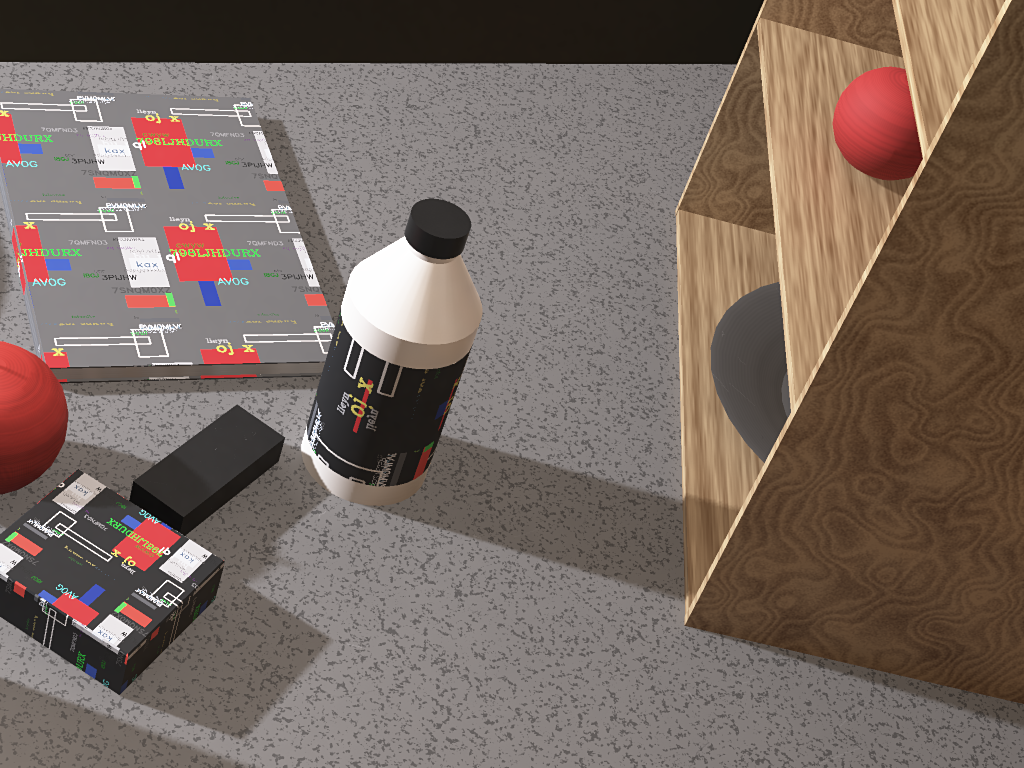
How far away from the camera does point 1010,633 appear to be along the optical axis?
38.69 inches

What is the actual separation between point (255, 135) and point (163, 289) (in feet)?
0.55

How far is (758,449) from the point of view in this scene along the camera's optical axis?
1.08 meters

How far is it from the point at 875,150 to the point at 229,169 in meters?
0.39

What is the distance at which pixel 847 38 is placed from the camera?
1169 mm

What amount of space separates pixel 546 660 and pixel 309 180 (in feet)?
1.25

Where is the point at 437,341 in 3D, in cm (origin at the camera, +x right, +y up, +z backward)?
(-3.6, 2.1, -91.9)

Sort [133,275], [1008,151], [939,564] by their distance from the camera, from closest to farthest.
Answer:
[1008,151] < [939,564] < [133,275]

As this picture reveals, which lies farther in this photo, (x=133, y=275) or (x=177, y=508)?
(x=133, y=275)

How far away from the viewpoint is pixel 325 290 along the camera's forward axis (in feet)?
3.64

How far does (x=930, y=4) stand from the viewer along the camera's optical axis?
2.936ft

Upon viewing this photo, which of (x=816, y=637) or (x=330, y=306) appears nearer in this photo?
(x=816, y=637)

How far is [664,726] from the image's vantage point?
938mm

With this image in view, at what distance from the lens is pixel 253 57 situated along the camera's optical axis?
1.68 metres

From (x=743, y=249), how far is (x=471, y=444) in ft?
0.96

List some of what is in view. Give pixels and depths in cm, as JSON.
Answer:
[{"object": "bottle", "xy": [395, 362], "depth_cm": 92.5}]

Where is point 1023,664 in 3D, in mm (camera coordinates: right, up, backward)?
(270, -148, -998)

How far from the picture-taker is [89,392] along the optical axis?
1.00 m
